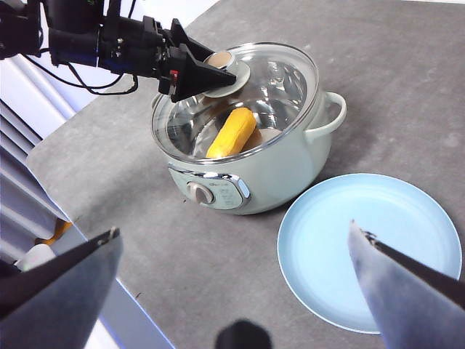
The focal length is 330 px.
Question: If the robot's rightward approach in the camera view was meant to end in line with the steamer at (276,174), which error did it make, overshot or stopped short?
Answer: stopped short

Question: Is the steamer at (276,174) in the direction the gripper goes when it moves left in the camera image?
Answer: no

